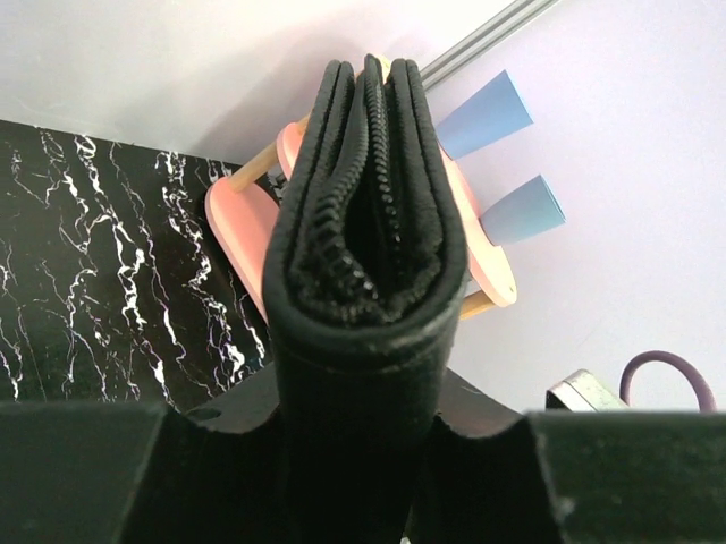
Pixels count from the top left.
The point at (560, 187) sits 72.5 centimetres from the camera.
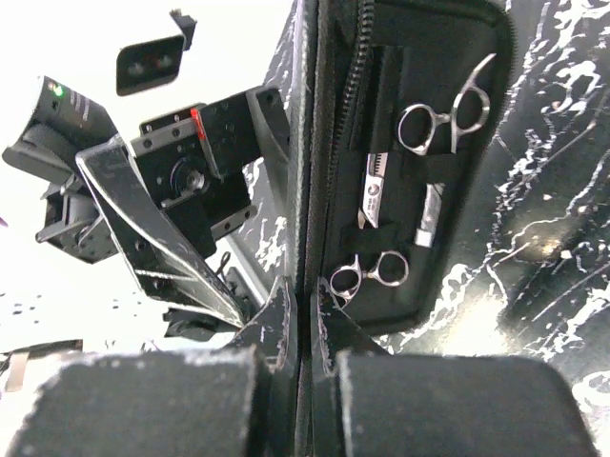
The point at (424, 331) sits 37.4 centimetres from the camera.
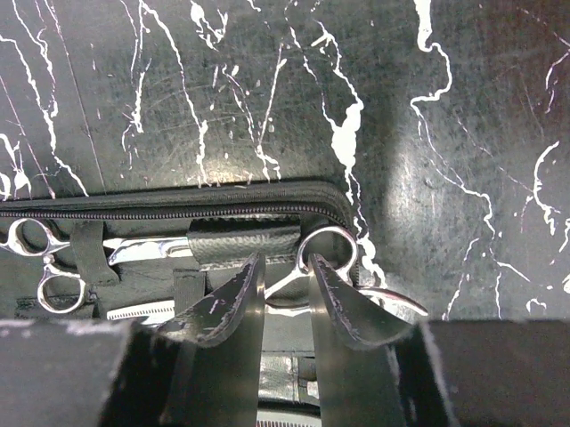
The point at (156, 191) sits 17.3 centimetres from the camera.
